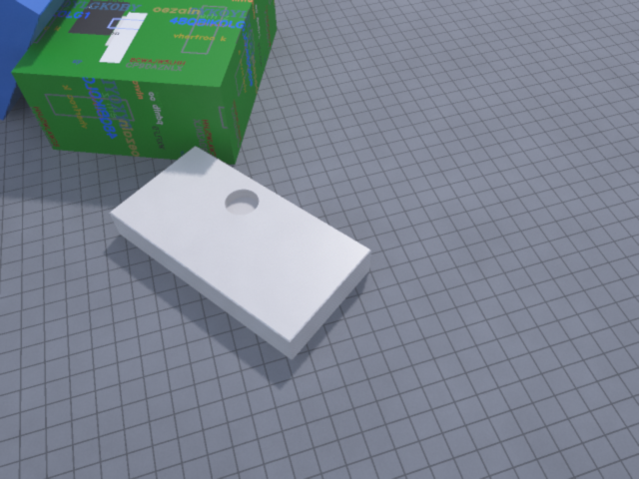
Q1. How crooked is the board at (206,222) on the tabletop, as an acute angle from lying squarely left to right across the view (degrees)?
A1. 38 degrees

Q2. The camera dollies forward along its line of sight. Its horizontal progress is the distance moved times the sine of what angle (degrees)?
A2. 37 degrees

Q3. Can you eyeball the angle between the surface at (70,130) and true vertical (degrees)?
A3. 0 degrees

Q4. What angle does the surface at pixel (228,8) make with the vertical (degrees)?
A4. 90 degrees

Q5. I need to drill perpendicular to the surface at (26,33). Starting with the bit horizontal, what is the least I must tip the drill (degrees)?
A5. 1 degree

